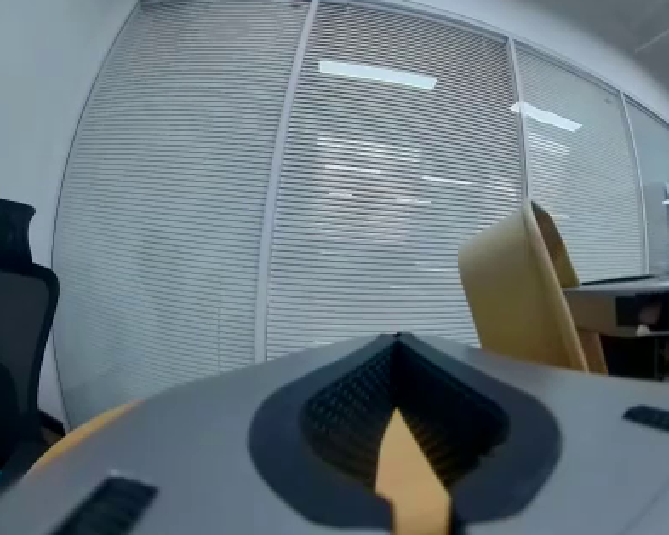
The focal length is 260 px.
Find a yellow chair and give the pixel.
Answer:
(526, 287)

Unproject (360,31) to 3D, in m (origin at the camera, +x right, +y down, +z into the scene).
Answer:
(0.061, -0.980, 0.799)

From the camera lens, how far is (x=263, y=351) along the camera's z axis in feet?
2.944

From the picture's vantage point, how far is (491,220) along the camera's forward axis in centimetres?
86.5

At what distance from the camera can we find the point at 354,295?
2.914ft

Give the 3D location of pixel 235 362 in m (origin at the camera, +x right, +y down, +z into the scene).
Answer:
(-0.347, 0.333, 0.906)

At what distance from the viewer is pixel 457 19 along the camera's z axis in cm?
76.2

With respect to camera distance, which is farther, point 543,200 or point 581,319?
point 543,200

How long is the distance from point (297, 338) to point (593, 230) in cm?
143.0

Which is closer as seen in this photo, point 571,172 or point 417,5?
point 417,5

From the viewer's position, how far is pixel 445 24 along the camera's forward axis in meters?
0.788

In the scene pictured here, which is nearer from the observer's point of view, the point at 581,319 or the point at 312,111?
the point at 581,319

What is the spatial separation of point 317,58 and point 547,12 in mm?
1570

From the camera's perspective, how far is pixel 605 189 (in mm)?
845

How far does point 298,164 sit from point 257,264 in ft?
1.208

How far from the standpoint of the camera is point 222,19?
0.794 meters

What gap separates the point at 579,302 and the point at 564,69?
1.696m

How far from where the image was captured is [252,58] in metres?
0.814
